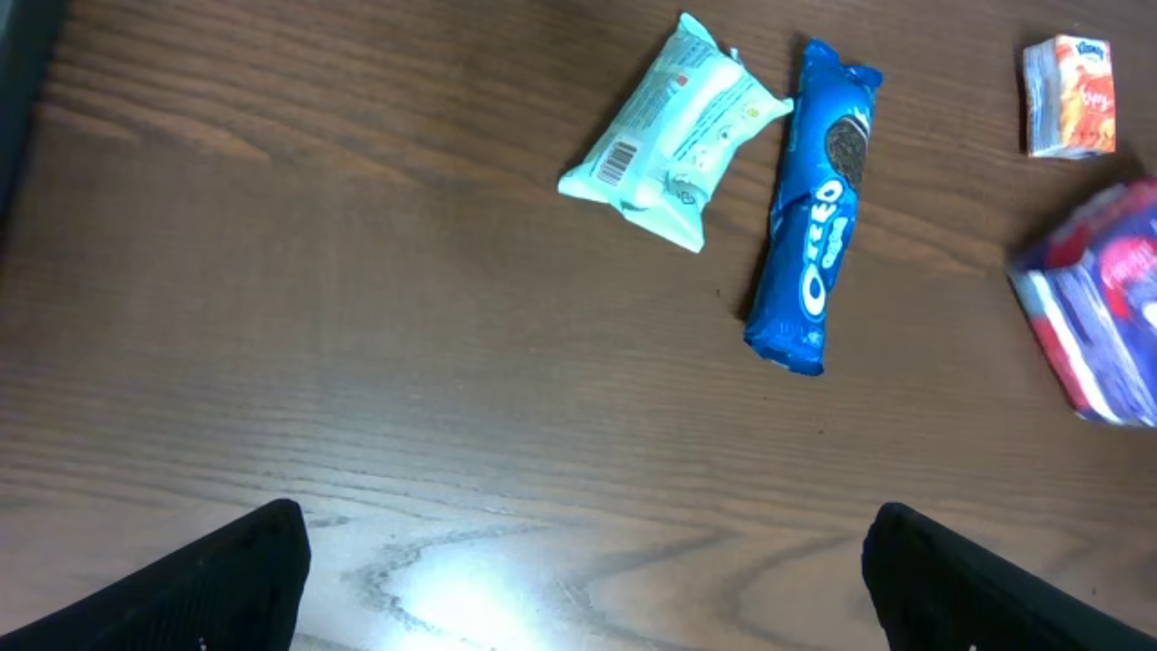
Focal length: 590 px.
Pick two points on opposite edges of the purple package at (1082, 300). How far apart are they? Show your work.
True size ≈ 14.0 cm
Endpoints: (1082, 207), (1082, 415)
Size in the image = 415 - 207 = 208 px
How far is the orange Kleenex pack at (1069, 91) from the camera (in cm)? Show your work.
True size ≈ 7.5 cm
Endpoints: (1067, 36), (1072, 155)
Size in the image = √((1072 - 1067)² + (155 - 36)²) = 119 px
Depth = focal length · true size / size in the image = 590 · 7.5 / 119 = 37.2 cm
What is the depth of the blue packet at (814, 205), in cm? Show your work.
True size ≈ 17.8 cm
Endpoints: (781, 363), (844, 66)
Size in the image = √((844 - 781)² + (363 - 66)²) = 304 px
Depth = focal length · true size / size in the image = 590 · 17.8 / 304 = 34.5 cm
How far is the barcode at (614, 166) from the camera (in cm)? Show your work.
True size ≈ 2.4 cm
Endpoints: (605, 182), (627, 143)
Size in the image = √((627 - 605)² + (182 - 143)²) = 45 px
Depth = focal length · true size / size in the image = 590 · 2.4 / 45 = 31.5 cm
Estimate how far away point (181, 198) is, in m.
0.294
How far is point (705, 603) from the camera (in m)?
0.351
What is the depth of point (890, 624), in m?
0.088
